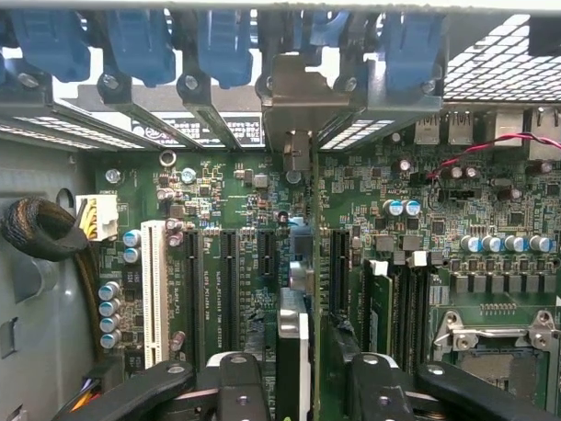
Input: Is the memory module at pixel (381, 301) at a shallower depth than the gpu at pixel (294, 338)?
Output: No
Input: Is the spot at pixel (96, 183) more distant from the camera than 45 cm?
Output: No
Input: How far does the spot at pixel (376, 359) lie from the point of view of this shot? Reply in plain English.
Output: Looks like 10.9 cm.
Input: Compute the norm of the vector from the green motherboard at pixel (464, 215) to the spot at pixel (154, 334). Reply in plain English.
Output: Somewhere around 18.7 cm.
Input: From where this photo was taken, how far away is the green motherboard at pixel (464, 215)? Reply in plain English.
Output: Roughly 20.7 cm.
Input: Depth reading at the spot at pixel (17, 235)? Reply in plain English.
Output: Looks like 13.7 cm.
